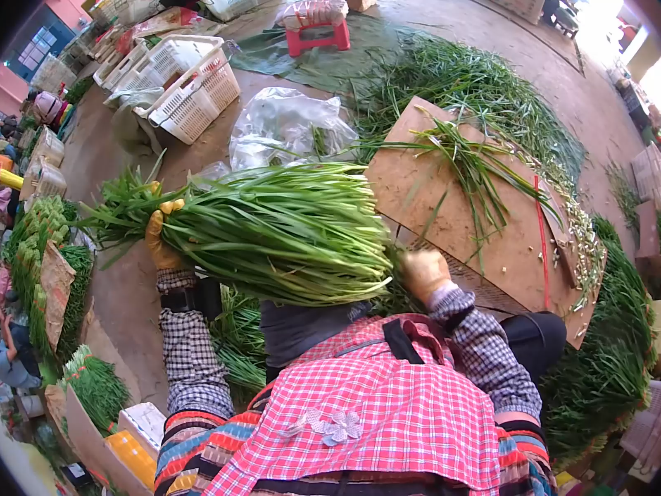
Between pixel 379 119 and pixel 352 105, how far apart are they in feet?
0.483

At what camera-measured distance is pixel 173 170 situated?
1062 mm

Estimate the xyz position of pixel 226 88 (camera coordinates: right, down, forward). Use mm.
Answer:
(-507, -786, 989)

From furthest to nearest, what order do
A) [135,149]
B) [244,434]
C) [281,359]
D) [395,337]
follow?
[135,149], [281,359], [395,337], [244,434]

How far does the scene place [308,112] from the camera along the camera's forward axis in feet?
3.034

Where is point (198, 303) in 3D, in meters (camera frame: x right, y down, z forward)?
(-0.216, 0.088, 0.367)

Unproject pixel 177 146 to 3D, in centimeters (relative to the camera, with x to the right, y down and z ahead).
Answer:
(-79.2, -53.6, 106.7)

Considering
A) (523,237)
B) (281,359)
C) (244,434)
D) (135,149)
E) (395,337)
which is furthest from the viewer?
(135,149)

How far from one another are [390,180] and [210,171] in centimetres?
78.4

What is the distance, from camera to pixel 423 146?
1.721 feet

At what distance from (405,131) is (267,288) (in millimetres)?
462

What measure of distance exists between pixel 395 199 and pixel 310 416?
0.435m

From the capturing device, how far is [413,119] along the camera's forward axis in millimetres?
541

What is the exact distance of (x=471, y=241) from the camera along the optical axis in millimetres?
481

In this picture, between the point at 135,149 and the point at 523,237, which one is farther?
the point at 135,149

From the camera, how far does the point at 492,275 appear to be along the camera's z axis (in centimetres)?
46.8

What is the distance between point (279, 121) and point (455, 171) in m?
0.843

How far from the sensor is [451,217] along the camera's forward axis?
0.492 metres

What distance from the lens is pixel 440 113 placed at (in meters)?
0.532

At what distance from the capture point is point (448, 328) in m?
0.386

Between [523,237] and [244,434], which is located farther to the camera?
[523,237]

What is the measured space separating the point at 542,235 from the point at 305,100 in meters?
0.942

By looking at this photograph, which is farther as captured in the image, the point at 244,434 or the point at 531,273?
the point at 531,273
